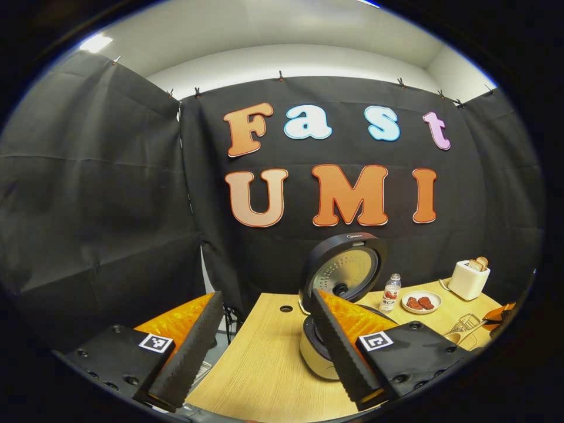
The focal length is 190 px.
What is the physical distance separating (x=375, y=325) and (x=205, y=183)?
102.0 centimetres

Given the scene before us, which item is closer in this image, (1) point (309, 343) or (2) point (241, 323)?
(1) point (309, 343)

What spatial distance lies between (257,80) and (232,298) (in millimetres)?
1564

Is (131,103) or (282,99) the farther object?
(282,99)

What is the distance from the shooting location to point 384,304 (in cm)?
57.0

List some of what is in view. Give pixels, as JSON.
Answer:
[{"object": "wooden table", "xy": [262, 376]}, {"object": "rice cooker", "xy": [318, 358]}]

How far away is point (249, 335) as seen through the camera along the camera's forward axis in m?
0.509

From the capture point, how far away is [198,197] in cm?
95.1

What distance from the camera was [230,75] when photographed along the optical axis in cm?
88.5

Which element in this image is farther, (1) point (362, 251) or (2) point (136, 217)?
(2) point (136, 217)

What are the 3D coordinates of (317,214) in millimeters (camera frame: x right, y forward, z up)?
(165, 856, -17)

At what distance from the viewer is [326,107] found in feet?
2.687

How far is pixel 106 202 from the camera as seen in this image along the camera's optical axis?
43.5cm

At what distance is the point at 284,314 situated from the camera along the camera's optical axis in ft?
2.205

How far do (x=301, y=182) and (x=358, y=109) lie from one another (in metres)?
0.554

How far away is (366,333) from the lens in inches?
2.91

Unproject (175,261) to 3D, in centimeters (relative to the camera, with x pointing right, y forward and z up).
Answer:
(-50.0, 75.7, -27.2)

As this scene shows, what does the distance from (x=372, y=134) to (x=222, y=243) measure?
104.1 cm
